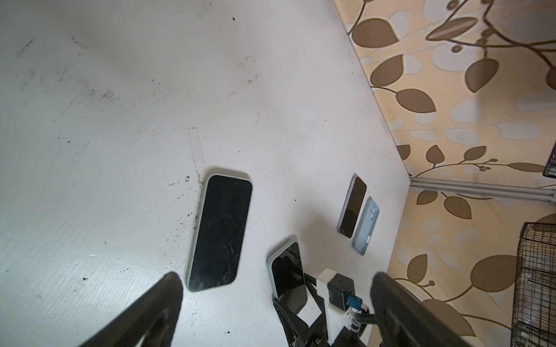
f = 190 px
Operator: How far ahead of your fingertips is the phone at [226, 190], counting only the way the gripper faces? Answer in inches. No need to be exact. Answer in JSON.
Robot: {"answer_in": 7}
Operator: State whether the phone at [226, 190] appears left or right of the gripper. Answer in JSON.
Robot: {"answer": "left"}
